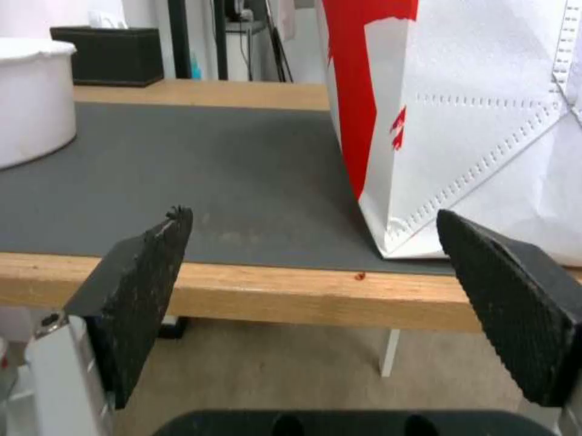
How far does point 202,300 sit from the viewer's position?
0.822 ft

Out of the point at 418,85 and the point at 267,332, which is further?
the point at 267,332

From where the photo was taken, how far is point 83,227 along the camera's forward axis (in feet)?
0.936

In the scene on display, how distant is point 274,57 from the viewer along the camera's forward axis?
2.757 m

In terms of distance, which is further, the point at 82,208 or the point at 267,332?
the point at 267,332

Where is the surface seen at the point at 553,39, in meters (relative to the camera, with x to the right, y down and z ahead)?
(0.173, -0.088, 0.194)

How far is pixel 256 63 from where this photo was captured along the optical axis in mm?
2089

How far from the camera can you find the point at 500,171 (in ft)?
0.735

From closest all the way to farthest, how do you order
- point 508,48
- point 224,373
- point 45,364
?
point 45,364
point 508,48
point 224,373

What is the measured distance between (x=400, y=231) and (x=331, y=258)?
6.1cm

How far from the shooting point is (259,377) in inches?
41.49

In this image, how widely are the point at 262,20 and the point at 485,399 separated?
2.440 metres

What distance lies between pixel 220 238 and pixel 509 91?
0.247 m

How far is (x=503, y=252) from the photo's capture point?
0.297 ft

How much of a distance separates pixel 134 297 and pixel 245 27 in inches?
76.77

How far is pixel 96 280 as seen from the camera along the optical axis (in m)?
0.081

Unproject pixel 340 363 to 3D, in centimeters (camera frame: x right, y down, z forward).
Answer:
(17.8, 41.3, 109.8)

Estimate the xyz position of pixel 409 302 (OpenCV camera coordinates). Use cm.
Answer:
(9.6, 5.3, 24.2)

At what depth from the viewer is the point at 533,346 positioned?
0.078 metres

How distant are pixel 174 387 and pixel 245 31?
4.934 feet

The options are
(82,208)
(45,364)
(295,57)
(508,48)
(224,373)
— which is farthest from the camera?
(295,57)

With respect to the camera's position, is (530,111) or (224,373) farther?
(224,373)

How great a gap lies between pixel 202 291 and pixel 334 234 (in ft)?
0.425
